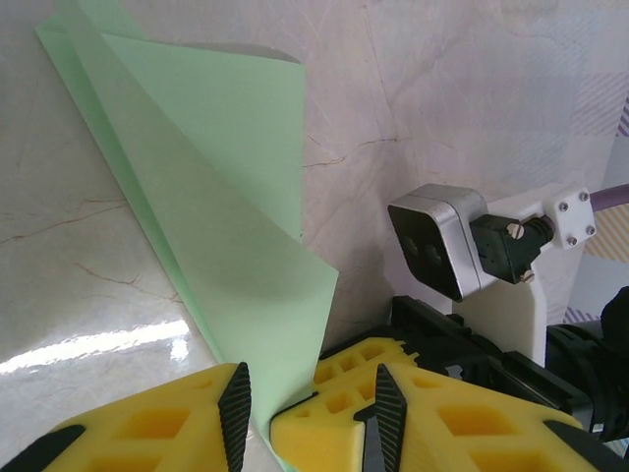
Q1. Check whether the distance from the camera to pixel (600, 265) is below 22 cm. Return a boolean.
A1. False

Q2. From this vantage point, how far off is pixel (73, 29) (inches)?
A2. 3.5 in

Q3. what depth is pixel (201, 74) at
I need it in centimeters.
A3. 11.2 cm

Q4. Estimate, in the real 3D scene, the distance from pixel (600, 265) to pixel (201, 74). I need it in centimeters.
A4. 64.3 cm

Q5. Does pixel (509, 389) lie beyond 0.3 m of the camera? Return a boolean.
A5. False

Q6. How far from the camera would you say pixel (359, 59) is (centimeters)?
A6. 15.4 cm

